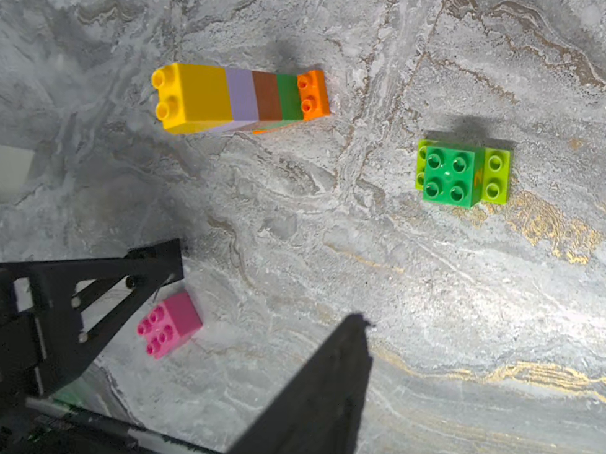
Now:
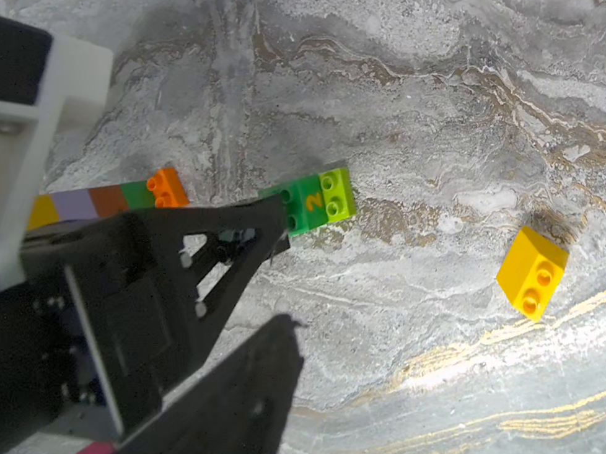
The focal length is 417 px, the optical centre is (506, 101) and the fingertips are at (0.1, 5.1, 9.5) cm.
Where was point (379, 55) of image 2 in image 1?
[588, 51]
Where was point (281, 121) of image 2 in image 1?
[454, 74]
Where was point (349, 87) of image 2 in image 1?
[542, 71]
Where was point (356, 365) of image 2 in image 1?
[461, 342]
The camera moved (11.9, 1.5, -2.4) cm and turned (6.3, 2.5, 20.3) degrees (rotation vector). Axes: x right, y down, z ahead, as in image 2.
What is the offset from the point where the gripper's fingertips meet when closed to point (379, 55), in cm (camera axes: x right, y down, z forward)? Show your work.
Match in image 1: (588, 51)
Lens distortion: small
With the camera's turn undone = (588, 51) rotated by (-6.3, -2.5, -20.3) degrees = (555, 75)
Disparity in x = 555 - 379 = 176 px
Pixels from centre = 555 - 506 = 49 px
Depth = (focal length * move right - pixels from centre * move ahead) / disparity = (417 * 11.9 - 49 * (-2.4)) / 176 = (4962.3 - (-117.6)) / 176 = 5079.9 / 176 = 28.9 cm
Right of the camera ≈ -8.8 cm
Down from the camera ≈ -3.0 cm
Offset = (right, down, depth) - fingertips = (-8.8, -3.0, 28.9) - (0.1, 5.1, 9.5) = (-8.9, -8.1, 19.4) cm
Would the fingertips close on that exact spot? no
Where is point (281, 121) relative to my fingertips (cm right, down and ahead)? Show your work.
Match in image 1: (454, 74)
Lens distortion: small
With the camera's turn undone = (454, 74) rotated by (-6.3, -2.5, -20.3) degrees = (438, 142)
Disparity in x = 438 - 281 = 157 px
Pixels from centre = 438 - 506 = -68 px
Depth = (focal length * move right - pixels from centre * move ahead) / disparity = (417 * 11.9 - (-68) * (-2.4)) / 157 = (4962.3 - 163.2) / 157 = 4799.1 / 157 = 30.6 cm
Right of the camera = (x - centre x) * depth / focal length = (281 - 506) * 30.6 / 417 = -16.5 cm
Down from the camera = (y - centre y) * depth / focal length = (121 - 101) * 30.6 / 417 = 1.5 cm
Offset = (right, down, depth) - fingertips = (-16.5, 1.5, 30.6) - (0.1, 5.1, 9.5) = (-16.6, -3.6, 21.1) cm
Would the fingertips close on that exact spot? no
